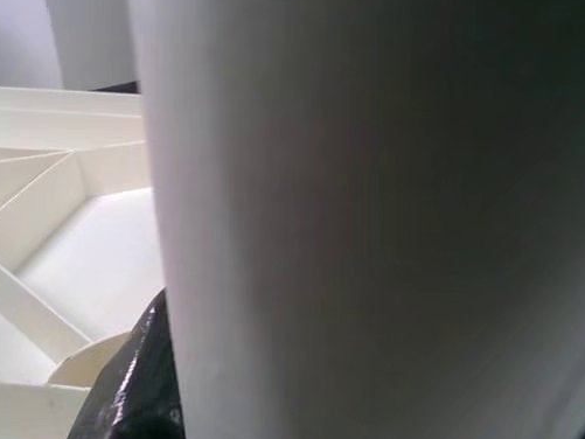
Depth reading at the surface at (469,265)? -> 4.8 cm.
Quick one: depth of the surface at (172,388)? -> 6.1 cm.
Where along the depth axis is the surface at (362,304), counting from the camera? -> 5.0 cm.
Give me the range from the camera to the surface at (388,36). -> 4.1 cm.
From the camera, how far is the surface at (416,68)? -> 4.1 cm.
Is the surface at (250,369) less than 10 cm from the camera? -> Yes.
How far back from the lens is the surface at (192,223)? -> 5.1 cm.
